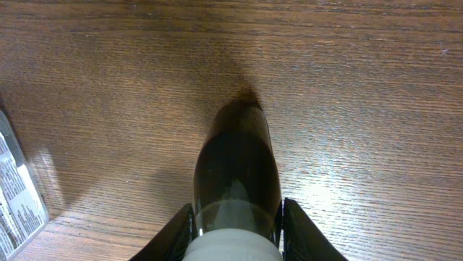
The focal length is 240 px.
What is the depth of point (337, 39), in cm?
12.5
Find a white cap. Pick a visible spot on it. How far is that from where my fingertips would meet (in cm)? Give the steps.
Where the fingertips would meet: pixel (228, 216), depth ≈ 9.5 cm
White cap: pixel (230, 243), depth ≈ 6.4 cm
Ahead = object depth - fingertip depth = 6.4 - 9.5 = -3.1 cm
Right of the fingertips ≈ 0.0 cm
Down from the fingertips ≈ -0.4 cm
Straight-line distance = √(ahead² + right² + down²) = √((-3.1)² + 0.0² + (-0.4)²) = 3.1 cm
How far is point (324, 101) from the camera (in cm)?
13.8
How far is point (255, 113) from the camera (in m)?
0.130
